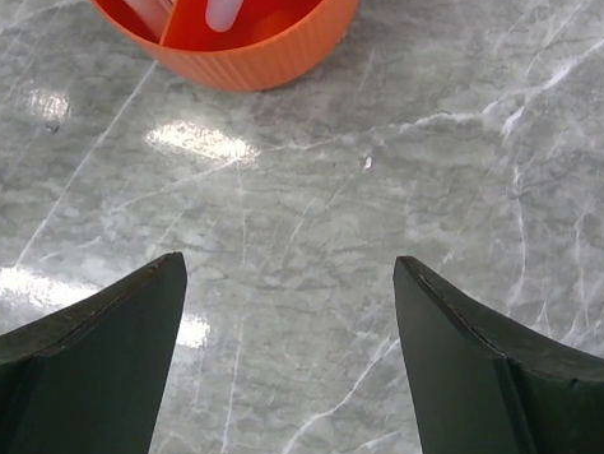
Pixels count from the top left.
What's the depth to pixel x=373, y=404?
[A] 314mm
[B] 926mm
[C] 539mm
A
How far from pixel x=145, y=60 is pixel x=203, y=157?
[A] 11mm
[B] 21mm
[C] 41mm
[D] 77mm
D
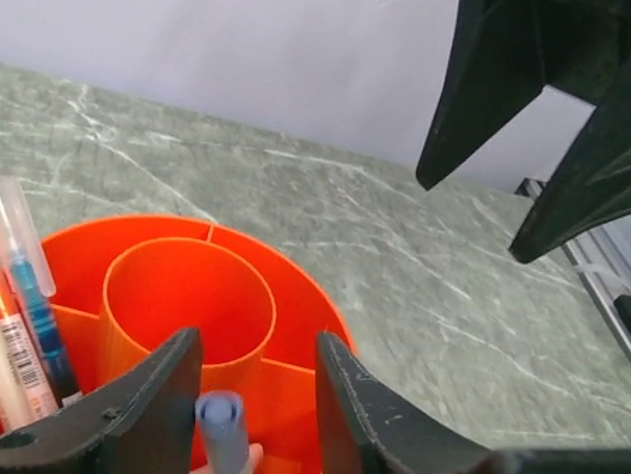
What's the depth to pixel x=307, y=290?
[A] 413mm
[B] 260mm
B
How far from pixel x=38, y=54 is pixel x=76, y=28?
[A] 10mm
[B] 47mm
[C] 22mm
B
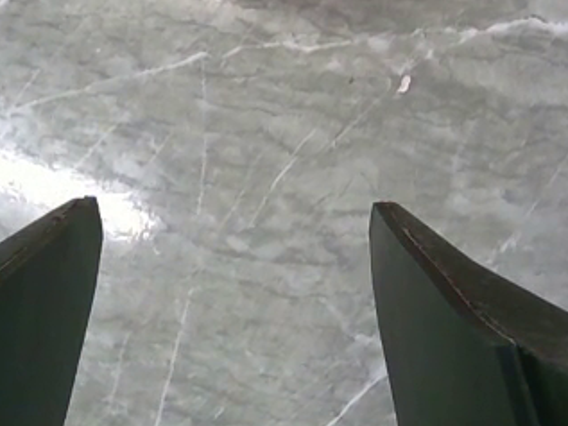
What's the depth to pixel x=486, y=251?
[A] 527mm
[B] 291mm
B
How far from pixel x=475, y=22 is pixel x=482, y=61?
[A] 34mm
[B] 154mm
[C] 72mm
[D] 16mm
D
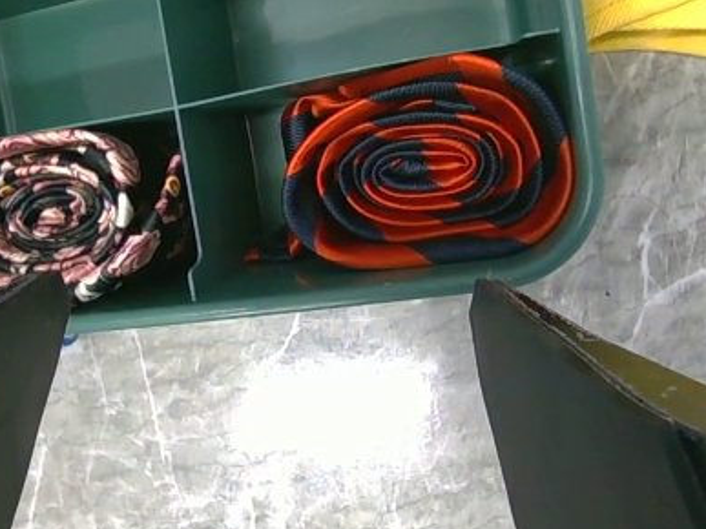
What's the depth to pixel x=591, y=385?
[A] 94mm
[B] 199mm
A
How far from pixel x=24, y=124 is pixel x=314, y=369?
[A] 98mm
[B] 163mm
B
